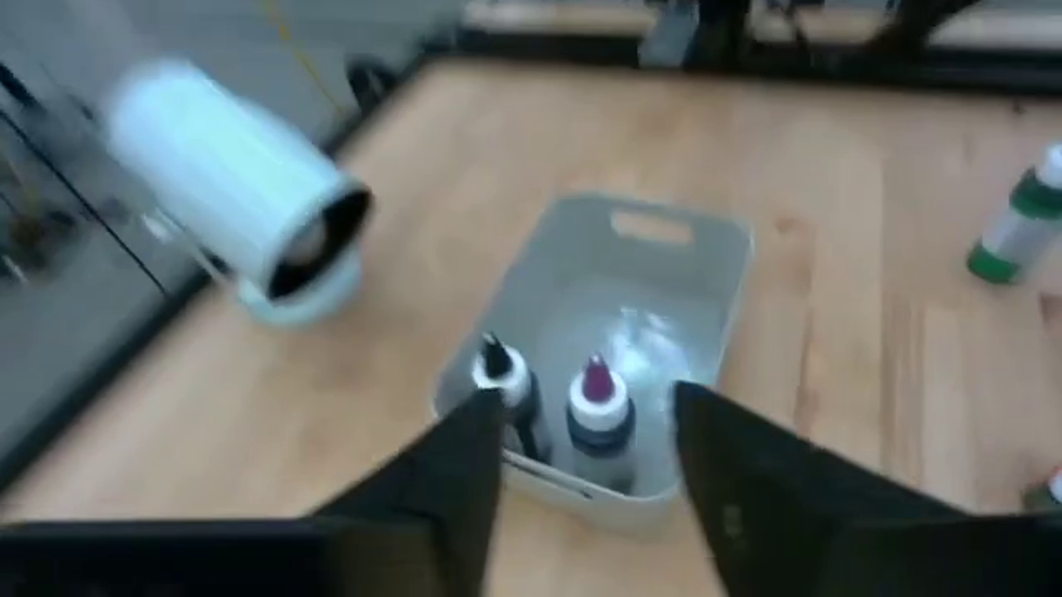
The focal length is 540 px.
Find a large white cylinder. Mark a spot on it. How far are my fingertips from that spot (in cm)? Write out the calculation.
Where the fingertips would meet: pixel (585, 398), depth ≈ 11.0 cm
Large white cylinder: pixel (241, 174), depth ≈ 34.5 cm
Ahead = object depth - fingertip depth = 34.5 - 11.0 = 23.5 cm
Right of the fingertips ≈ -20.0 cm
Down from the fingertips ≈ -10.3 cm
Distance = sqrt(ahead^2 + right^2 + down^2) = sqrt(23.5^2 + (-20.0)^2 + (-10.3)^2) = 32.5 cm
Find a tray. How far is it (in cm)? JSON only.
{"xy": [666, 264], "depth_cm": 39.5}
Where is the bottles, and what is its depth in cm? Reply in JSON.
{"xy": [601, 428], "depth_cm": 25.1}
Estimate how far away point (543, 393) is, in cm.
36.8
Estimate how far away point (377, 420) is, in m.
0.376
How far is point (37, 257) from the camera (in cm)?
197.9
